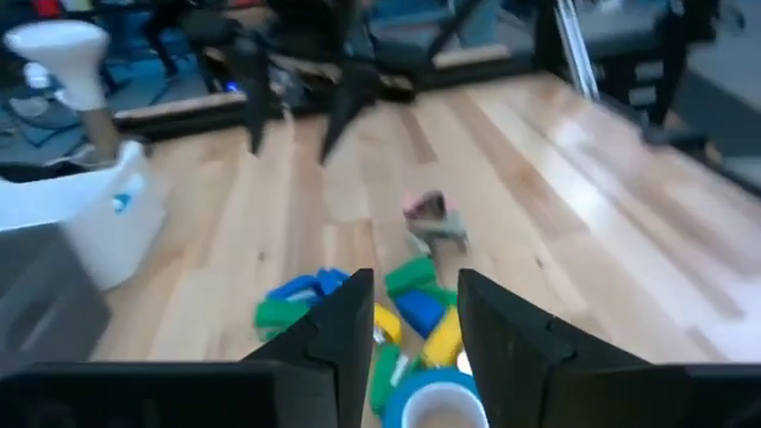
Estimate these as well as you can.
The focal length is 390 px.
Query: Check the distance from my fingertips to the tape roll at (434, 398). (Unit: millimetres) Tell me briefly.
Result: The separation between the fingertips and the tape roll at (434, 398) measures 125mm.
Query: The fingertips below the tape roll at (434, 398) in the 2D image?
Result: No.
